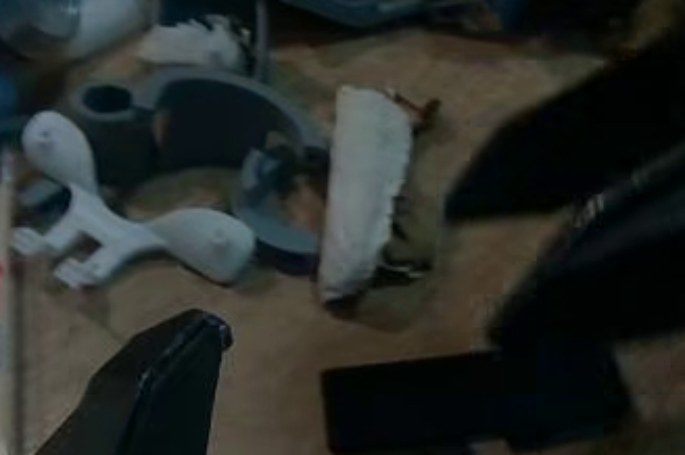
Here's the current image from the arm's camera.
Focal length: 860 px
Edge to edge, how wide is the white scrap @ [372, 132], in cm? Round it. Reply in plain English.

The white scrap @ [372, 132]: about 2 centimetres.

